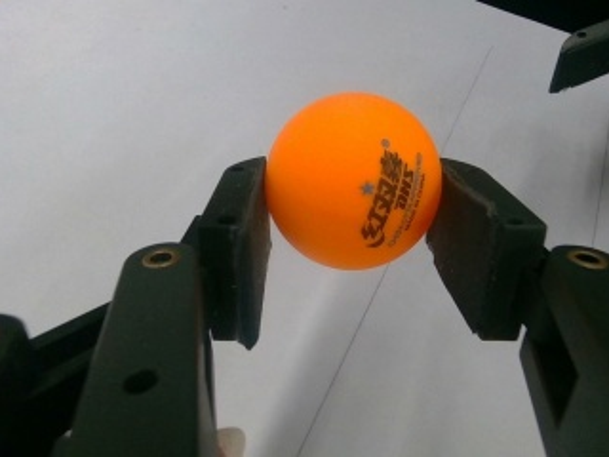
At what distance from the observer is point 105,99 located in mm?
235

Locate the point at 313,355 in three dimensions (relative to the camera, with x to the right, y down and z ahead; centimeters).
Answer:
(0.4, 5.1, 16.6)

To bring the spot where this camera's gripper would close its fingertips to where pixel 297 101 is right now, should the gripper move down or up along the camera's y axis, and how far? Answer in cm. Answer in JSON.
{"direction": "up", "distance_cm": 7.2}

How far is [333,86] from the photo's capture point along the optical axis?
26.2 centimetres

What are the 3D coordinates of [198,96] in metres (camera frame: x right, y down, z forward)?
(-0.061, -0.077, 0.244)

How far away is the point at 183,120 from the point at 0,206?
0.312 ft

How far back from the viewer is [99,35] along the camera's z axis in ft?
0.877

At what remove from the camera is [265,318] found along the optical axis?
0.567 feet

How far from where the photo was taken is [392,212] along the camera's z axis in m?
0.073

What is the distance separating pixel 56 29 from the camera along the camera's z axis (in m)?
0.266

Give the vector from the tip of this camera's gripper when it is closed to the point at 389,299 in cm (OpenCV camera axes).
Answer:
(2.8, 3.6, 7.5)

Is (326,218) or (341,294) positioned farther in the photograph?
(341,294)

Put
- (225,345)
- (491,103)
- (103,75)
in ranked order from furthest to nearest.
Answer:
(491,103) > (103,75) > (225,345)

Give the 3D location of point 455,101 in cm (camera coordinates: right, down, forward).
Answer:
(9.9, -8.3, 26.5)

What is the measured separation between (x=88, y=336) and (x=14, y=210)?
152 millimetres

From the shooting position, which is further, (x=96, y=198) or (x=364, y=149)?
(x=96, y=198)

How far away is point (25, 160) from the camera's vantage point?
20.6 centimetres

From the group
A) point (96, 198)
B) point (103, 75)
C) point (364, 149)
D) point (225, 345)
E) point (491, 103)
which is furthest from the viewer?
point (491, 103)

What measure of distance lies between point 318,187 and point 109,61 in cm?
23.7

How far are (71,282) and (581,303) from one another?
0.587ft

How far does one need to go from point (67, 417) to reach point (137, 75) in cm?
22.8

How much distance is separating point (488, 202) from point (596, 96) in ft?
0.939

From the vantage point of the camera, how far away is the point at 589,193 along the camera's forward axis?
0.231 meters

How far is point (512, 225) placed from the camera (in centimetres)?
7.1

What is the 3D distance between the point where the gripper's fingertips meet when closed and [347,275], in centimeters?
8.5

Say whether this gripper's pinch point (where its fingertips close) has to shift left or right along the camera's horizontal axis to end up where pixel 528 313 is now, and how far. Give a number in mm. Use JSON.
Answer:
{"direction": "right", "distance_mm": 32}

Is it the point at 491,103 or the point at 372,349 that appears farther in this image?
the point at 491,103
